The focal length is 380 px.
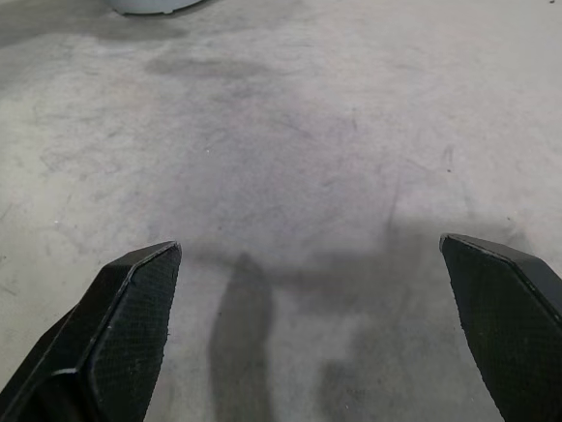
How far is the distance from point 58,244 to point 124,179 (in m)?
0.043

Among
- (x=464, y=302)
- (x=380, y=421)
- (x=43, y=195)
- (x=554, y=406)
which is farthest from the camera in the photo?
(x=43, y=195)

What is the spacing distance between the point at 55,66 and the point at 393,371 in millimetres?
286

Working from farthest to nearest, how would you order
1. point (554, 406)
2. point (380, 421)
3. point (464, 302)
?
point (380, 421), point (464, 302), point (554, 406)

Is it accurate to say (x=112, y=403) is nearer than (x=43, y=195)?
Yes

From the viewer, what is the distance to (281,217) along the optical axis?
16.7cm

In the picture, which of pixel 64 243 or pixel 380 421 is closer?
pixel 380 421

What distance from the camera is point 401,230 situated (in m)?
0.160

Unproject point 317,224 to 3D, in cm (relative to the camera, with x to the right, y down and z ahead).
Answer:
(1.6, 0.6, 16.4)

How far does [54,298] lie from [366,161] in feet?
0.489

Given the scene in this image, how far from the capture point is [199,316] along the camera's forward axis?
13.8 cm

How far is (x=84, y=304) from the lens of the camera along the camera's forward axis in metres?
0.066

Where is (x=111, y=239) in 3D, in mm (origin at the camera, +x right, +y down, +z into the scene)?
(-75, 13, 169)

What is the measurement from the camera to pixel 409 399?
119 mm

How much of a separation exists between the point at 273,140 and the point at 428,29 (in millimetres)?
147

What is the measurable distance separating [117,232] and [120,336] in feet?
0.377

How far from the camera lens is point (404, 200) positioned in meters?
0.170

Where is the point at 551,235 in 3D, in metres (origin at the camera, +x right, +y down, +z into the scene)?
(0.111, 0.010, 0.156)

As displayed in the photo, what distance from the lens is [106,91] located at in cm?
24.2

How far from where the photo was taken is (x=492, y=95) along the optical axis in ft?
0.698

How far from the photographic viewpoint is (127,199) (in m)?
0.183

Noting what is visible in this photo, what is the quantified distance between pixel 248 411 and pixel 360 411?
35 millimetres
